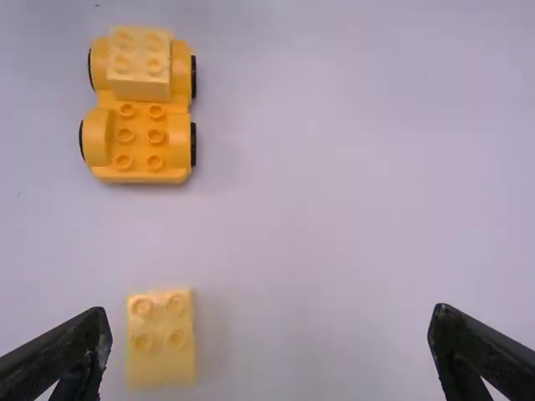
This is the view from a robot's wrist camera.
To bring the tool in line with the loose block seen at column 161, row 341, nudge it left.
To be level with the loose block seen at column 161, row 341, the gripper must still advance 42 millimetres.
